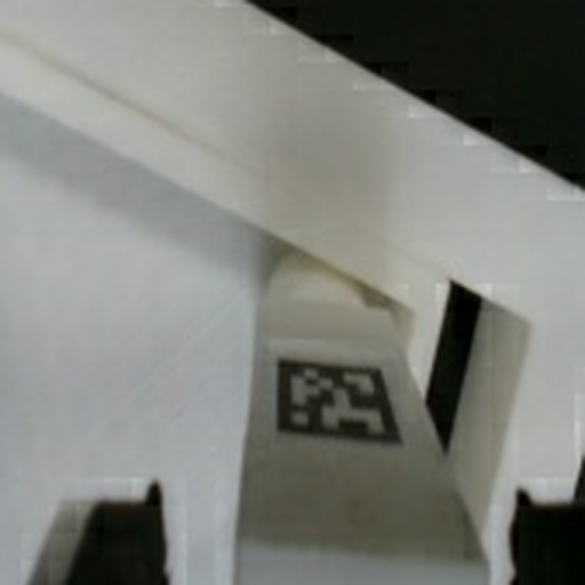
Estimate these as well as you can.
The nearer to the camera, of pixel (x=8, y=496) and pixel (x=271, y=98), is pixel (x=271, y=98).
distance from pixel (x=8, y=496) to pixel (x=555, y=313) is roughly 15.4 cm
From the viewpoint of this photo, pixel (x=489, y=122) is 15.2 cm away.
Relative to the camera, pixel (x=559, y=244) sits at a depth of 13.0 cm.
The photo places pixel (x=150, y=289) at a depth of 15.6 cm.
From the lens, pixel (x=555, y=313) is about 13.2 cm away.
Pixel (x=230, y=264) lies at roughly 15.5 cm from the camera.
